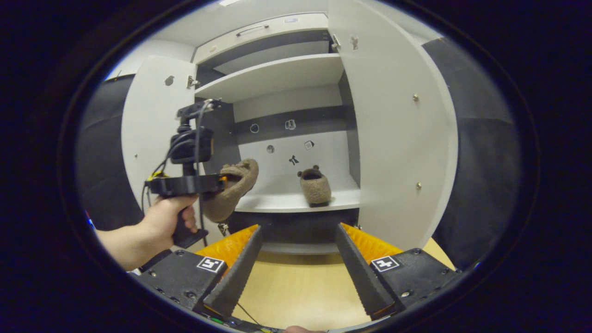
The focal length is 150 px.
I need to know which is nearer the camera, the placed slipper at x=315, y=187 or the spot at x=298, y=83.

The placed slipper at x=315, y=187, I think.

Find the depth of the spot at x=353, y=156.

Somewhere near 53.3 centimeters.

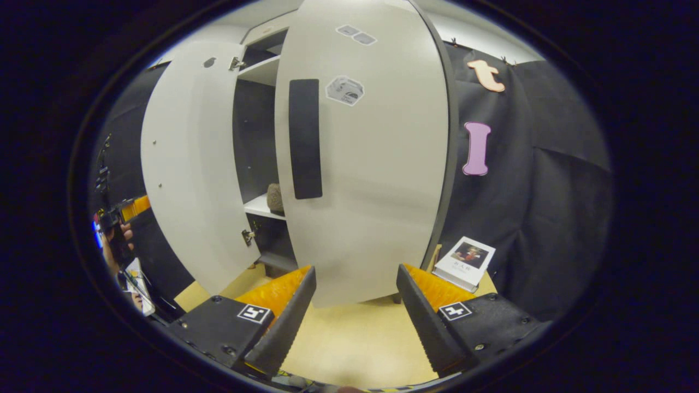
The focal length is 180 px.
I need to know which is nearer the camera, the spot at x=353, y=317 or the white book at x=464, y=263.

The spot at x=353, y=317, I think.

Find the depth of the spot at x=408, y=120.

Somewhere near 22.6 centimeters.

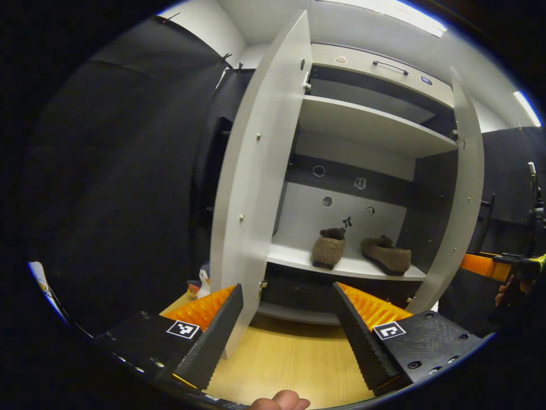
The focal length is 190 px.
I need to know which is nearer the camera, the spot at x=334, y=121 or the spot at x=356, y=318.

The spot at x=356, y=318, I think.

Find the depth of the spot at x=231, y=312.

Somewhere near 11.3 centimeters.

